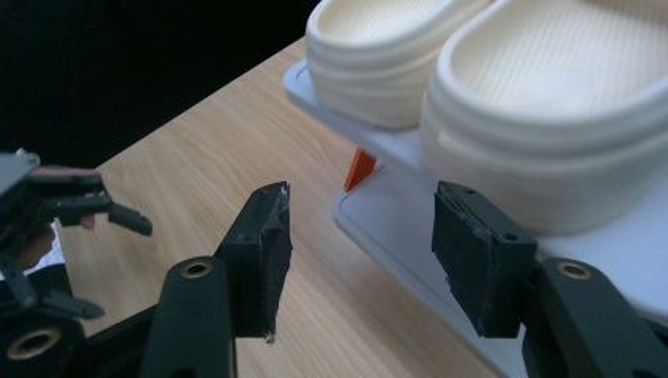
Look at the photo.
Locate an orange bracket with one point.
Answer:
[359, 167]
In this picture, how far from the camera is the spot at [341, 202]? Answer in a sentence.
Answer:
The camera sees the spot at [341, 202] at a depth of 36.8 centimetres.
